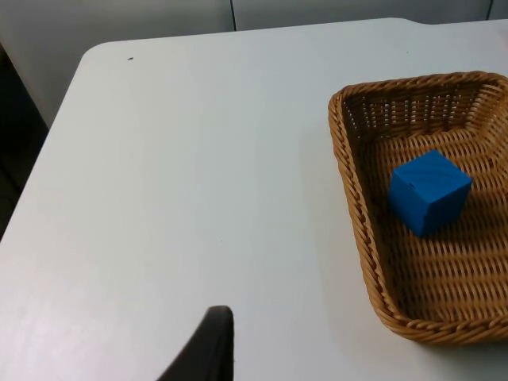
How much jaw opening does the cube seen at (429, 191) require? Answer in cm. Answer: I'd estimate 7.6 centimetres.
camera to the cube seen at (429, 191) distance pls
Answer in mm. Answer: It's about 433 millimetres away.
